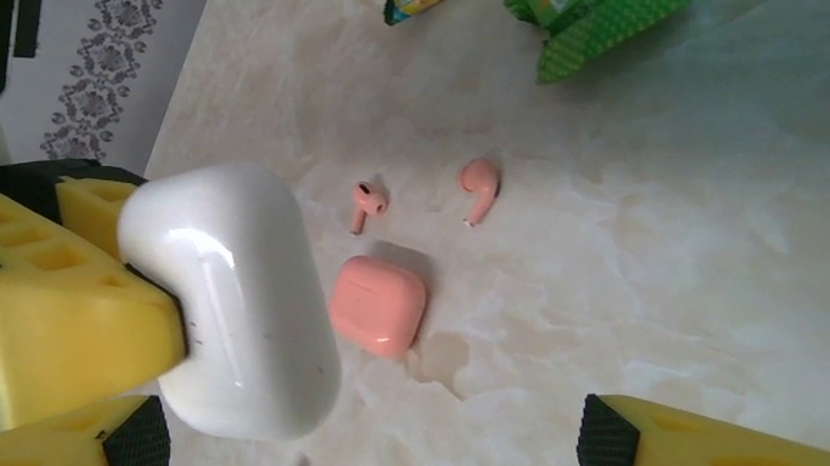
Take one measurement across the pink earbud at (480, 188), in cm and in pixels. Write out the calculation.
Real span: about 2.6 cm
Endpoints: (476, 159), (485, 214)
Span in the image = sqrt((485 - 476)^2 + (214 - 159)^2) = 56 px
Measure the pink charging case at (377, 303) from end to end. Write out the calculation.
Real span: about 4.3 cm
Endpoints: (363, 347), (390, 265)
Span in the image = sqrt((390 - 363)^2 + (347 - 265)^2) = 86 px
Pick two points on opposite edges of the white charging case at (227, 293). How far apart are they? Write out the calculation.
Real span: about 5.5 cm
Endpoints: (193, 172), (268, 438)
Span in the image = sqrt((268 - 193)^2 + (438 - 172)^2) = 276 px
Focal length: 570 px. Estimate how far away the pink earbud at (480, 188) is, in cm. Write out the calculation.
Depth = focal length * real span / span in the image = 570 * 2.6 / 56 = 26.5 cm
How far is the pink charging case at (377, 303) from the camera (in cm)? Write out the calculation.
Depth = focal length * real span / span in the image = 570 * 4.3 / 86 = 28.5 cm
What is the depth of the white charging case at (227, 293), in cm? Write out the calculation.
Depth = focal length * real span / span in the image = 570 * 5.5 / 276 = 11.4 cm
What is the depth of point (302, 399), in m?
0.111
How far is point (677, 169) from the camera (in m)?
0.209
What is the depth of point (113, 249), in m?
0.143
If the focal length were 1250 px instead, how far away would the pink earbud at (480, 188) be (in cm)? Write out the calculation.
Depth = focal length * real span / span in the image = 1250 * 2.6 / 56 = 58.0 cm
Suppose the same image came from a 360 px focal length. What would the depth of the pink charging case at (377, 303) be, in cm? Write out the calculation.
Depth = focal length * real span / span in the image = 360 * 4.3 / 86 = 18.0 cm
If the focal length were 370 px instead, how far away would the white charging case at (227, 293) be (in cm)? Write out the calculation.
Depth = focal length * real span / span in the image = 370 * 5.5 / 276 = 7.4 cm
